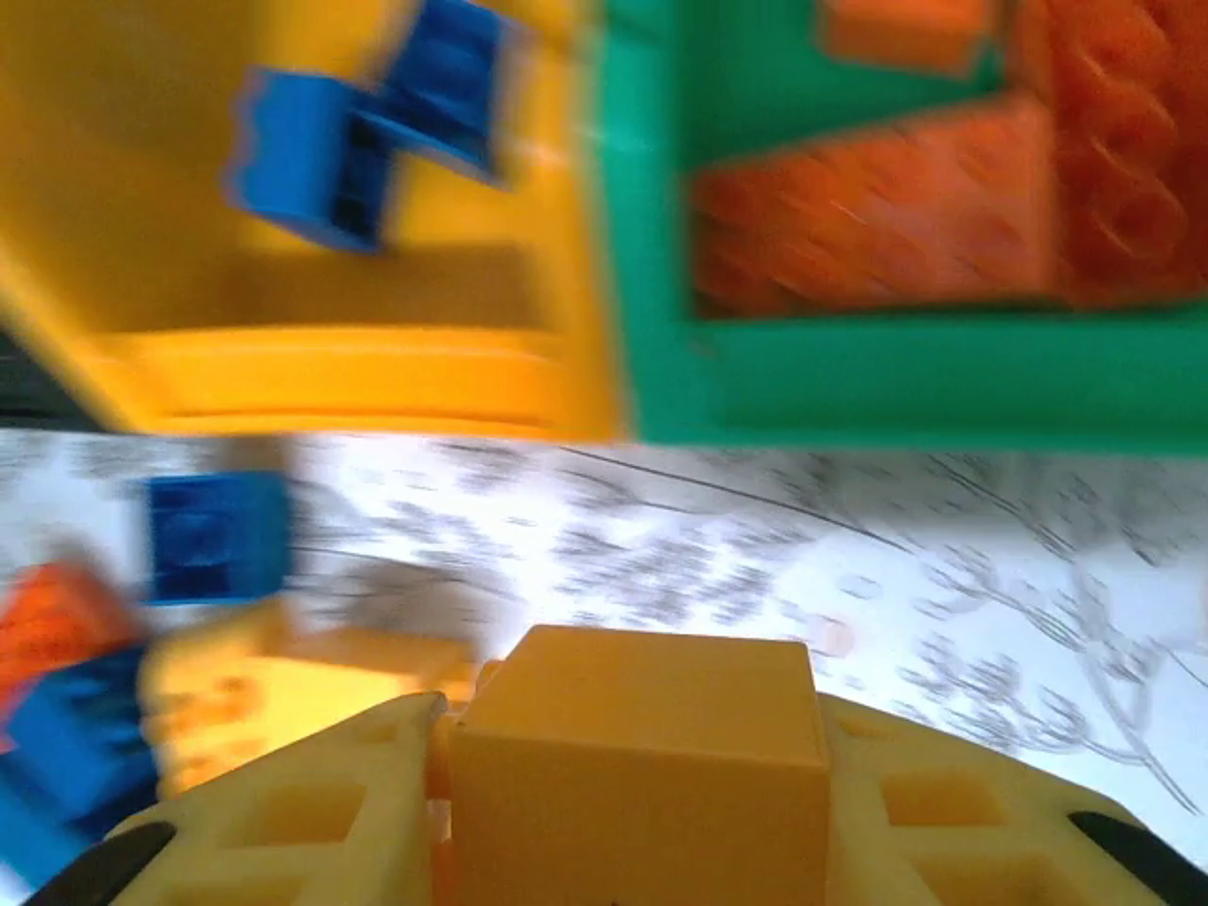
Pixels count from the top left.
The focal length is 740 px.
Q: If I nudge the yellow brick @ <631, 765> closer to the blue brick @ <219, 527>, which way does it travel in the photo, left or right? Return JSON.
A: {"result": "left"}
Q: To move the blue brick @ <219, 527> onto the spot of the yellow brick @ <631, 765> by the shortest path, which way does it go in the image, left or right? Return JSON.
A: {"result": "right"}
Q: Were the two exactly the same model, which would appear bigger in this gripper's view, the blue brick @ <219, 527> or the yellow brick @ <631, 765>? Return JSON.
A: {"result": "the yellow brick"}
